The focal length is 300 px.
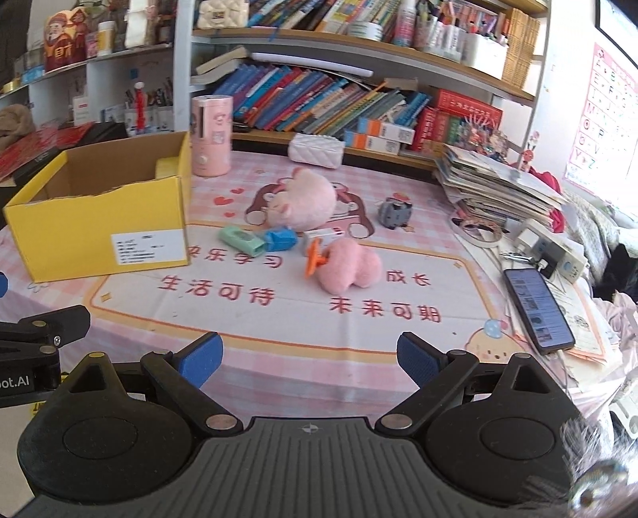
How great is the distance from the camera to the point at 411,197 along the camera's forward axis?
1.974ft

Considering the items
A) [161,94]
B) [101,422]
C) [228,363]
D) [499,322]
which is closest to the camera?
[101,422]

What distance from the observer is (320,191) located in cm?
40.2

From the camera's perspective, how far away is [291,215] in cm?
38.9

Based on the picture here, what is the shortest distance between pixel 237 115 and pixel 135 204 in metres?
0.576

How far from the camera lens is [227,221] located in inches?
17.09

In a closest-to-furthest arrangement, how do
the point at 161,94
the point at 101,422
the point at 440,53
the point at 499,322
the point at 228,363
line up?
the point at 101,422, the point at 228,363, the point at 499,322, the point at 440,53, the point at 161,94

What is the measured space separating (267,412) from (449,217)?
0.504 meters

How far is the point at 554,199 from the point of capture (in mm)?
461

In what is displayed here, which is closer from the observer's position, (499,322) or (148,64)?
(499,322)

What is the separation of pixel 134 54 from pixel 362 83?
785 millimetres

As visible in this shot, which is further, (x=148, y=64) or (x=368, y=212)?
(x=148, y=64)

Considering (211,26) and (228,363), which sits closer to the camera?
(228,363)

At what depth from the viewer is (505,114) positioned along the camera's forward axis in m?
0.759

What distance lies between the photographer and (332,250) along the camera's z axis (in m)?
0.328

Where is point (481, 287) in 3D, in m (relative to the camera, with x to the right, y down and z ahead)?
(0.251, 0.033, 0.381)

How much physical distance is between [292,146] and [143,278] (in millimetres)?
453

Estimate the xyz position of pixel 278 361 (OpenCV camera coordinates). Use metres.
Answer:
(-0.028, 0.087, 0.260)

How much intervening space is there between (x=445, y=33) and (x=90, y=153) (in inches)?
30.34

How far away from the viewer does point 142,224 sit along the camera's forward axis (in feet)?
0.946

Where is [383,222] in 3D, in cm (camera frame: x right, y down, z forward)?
(12.2, -6.9, 47.3)

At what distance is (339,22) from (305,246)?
61.3cm

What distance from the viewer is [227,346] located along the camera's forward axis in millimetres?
265
